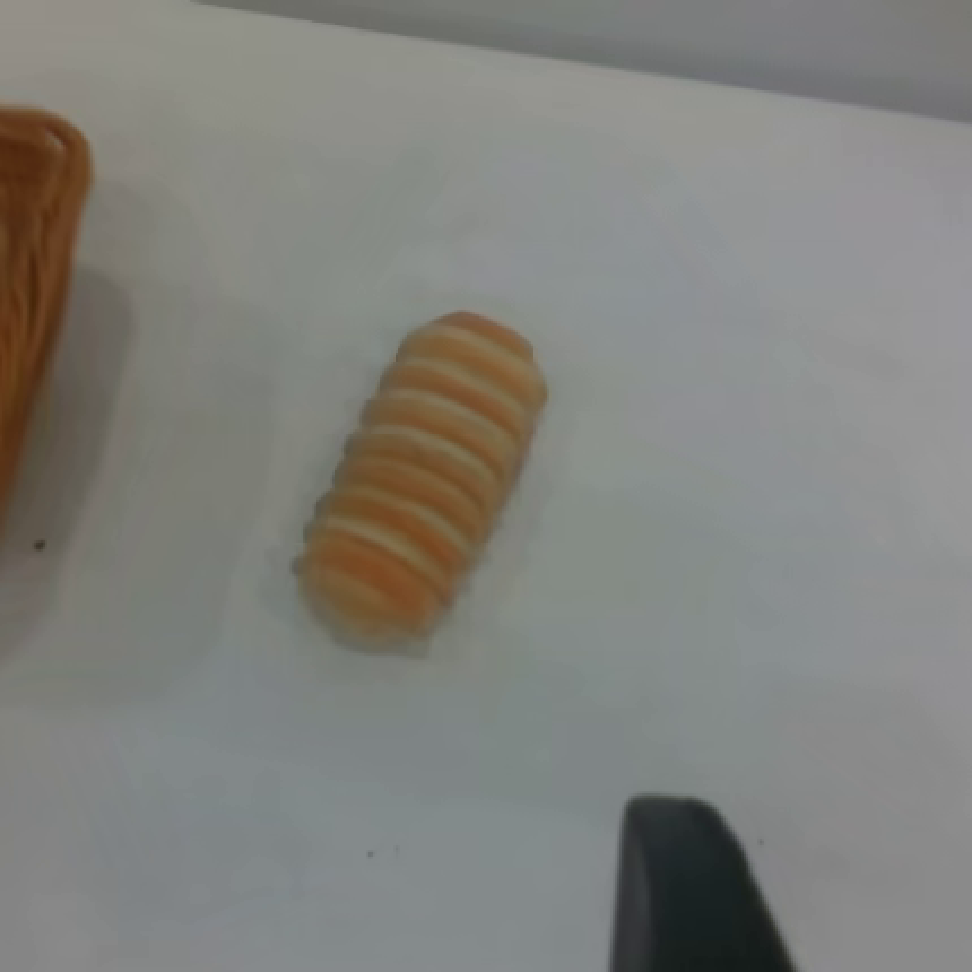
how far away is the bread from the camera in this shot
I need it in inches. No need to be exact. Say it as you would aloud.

twenty inches

